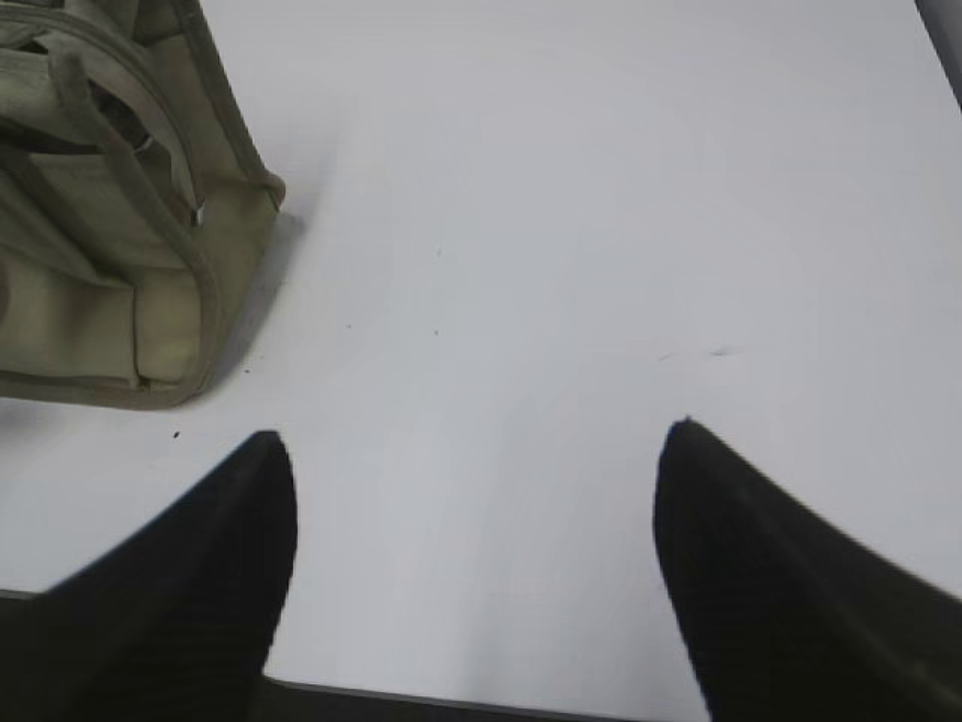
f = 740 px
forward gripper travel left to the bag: 211 millimeters.
